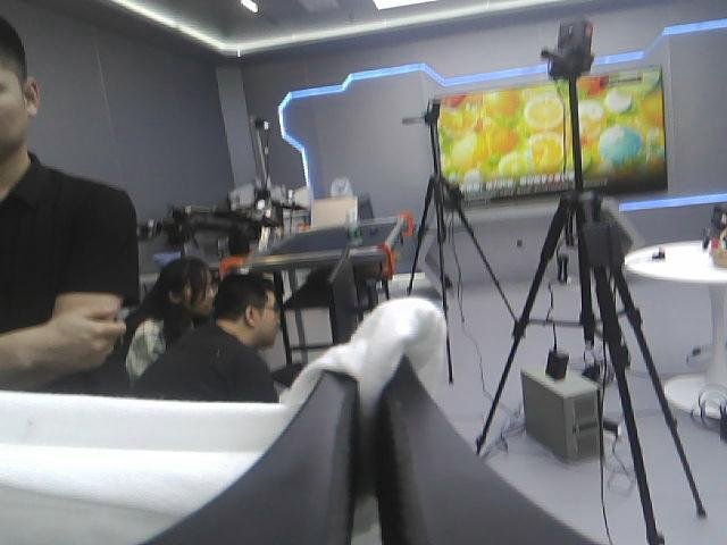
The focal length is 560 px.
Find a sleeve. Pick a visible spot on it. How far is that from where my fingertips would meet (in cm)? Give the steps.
Where the fingertips would meet: at (368, 393), depth: about 12.2 cm
Sleeve: at (102, 263), depth: about 95.0 cm
Forward = object depth - fingertip depth = 95.0 - 12.2 = 82.8 cm
Right of the fingertips: about -43.7 cm
Down from the fingertips: about -0.2 cm
Total distance = sqrt(forward^2 + right^2 + down^2) = sqrt(82.8^2 + (-43.7)^2 + (-0.2)^2) = 93.6 cm
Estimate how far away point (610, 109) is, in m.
4.444
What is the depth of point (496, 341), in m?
3.481
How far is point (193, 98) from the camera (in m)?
4.681
